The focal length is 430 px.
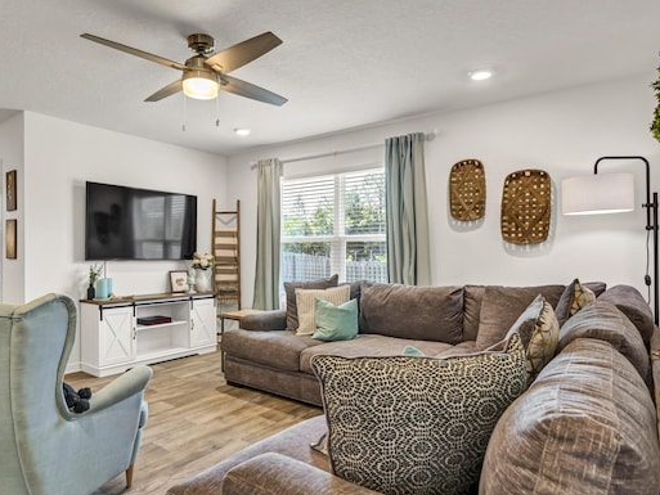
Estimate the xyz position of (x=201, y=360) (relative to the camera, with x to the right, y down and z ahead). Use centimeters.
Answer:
(-146, 128, 473)

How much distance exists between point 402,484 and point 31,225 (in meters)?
4.24

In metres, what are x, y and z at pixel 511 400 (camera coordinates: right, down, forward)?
(0.43, 0.37, 1.05)

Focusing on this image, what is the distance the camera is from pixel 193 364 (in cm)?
455

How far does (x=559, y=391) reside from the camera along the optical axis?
2.90 ft

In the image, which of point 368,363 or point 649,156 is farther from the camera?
point 649,156

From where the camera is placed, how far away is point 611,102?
350 centimetres

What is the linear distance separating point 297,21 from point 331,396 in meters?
2.22

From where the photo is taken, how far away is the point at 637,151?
135 inches

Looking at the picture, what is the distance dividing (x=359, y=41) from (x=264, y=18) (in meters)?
0.64

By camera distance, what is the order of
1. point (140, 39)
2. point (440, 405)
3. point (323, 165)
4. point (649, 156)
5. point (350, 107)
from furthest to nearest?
point (323, 165)
point (350, 107)
point (649, 156)
point (140, 39)
point (440, 405)

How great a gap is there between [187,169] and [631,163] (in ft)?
15.1

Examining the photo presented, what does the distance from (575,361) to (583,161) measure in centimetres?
301

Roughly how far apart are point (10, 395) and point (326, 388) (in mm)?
1162

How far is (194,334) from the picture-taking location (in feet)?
16.2

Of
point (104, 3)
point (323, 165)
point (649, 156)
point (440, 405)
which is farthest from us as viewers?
point (323, 165)

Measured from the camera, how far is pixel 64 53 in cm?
274

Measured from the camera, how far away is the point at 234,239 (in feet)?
18.8

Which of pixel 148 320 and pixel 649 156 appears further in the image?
pixel 148 320

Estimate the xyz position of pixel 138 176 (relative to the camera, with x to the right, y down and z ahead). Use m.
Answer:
(-2.24, -0.82, 4.83)

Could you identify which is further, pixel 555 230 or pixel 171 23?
pixel 555 230

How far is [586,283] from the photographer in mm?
3436

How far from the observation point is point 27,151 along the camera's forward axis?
385 centimetres
